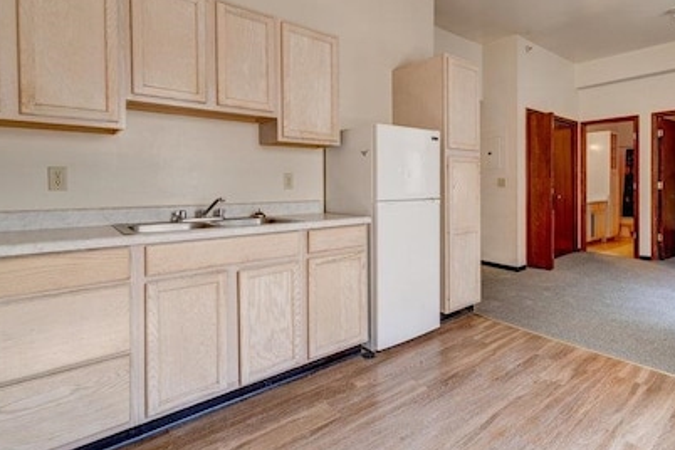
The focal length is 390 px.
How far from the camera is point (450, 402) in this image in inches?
83.7

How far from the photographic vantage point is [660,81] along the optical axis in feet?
15.1

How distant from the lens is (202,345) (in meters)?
2.11

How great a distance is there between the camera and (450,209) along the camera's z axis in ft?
10.3

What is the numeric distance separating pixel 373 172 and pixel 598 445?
1863mm

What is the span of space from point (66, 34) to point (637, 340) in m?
3.83

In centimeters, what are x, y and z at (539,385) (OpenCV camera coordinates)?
(117, 91, 220)

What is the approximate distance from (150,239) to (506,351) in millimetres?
2263

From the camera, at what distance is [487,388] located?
2218 mm

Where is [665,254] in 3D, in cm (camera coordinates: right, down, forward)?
(467, 43, 498)

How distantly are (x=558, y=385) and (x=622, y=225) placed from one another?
747 cm

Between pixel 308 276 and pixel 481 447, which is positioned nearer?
pixel 481 447

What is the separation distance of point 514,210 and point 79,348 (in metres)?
4.36

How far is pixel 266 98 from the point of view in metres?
2.44

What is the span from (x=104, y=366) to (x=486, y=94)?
4750 mm

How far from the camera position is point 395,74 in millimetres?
3332

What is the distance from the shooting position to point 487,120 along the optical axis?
15.9 feet

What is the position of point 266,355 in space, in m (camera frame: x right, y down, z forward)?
(-0.36, 0.69, 2.31)

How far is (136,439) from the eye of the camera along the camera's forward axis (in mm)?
2070

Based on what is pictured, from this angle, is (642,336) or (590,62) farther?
(590,62)

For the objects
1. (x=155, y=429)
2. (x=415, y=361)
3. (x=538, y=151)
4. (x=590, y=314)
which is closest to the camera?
(x=155, y=429)

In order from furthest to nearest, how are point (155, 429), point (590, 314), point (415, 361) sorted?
point (590, 314)
point (415, 361)
point (155, 429)

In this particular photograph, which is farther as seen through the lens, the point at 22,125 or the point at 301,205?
the point at 301,205
